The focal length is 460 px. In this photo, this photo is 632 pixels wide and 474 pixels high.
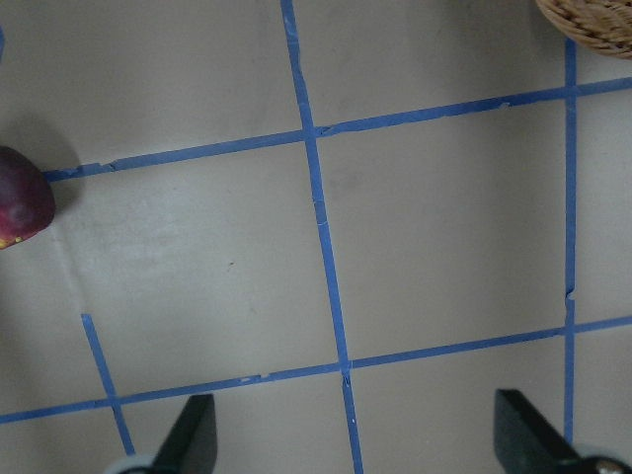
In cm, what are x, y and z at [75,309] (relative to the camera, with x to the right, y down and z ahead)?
(-23.8, 7.1, 45.1)

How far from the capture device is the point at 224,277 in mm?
446

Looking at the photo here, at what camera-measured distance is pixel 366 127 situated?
409 millimetres

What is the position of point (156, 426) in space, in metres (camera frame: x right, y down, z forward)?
(-0.173, 0.203, 0.492)

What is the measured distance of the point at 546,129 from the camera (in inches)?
16.35

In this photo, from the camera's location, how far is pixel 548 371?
0.489 metres

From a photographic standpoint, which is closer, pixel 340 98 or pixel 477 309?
pixel 340 98

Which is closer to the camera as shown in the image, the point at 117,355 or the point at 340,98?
the point at 340,98

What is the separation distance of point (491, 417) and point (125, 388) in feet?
1.289

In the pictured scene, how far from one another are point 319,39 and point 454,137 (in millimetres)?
147

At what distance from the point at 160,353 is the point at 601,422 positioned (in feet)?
1.599

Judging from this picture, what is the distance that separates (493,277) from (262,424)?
287 millimetres

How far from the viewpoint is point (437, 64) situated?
0.396 m

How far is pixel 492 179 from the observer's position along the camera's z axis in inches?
16.80

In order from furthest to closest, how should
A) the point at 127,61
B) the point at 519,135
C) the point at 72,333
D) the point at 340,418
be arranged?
the point at 340,418 → the point at 72,333 → the point at 519,135 → the point at 127,61

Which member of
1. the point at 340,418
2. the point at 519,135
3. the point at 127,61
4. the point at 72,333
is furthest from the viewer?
the point at 340,418

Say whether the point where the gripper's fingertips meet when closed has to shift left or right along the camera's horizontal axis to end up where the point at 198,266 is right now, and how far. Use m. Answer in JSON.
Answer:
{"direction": "left", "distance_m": 0.126}

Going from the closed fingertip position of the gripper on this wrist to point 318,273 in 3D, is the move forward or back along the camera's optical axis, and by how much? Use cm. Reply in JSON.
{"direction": "forward", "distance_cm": 28.8}

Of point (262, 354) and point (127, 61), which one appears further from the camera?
point (262, 354)

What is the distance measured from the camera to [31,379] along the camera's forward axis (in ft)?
1.548

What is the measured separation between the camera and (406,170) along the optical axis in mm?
422

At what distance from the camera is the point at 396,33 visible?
1.272ft

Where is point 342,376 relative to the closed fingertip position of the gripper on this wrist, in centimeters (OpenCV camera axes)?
(1.3, 8.9, 32.2)

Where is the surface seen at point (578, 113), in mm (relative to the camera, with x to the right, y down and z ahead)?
(234, -112, 412)

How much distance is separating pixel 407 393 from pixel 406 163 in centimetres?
24.5

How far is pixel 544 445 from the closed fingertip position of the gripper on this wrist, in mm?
65

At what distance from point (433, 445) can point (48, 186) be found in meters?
0.473
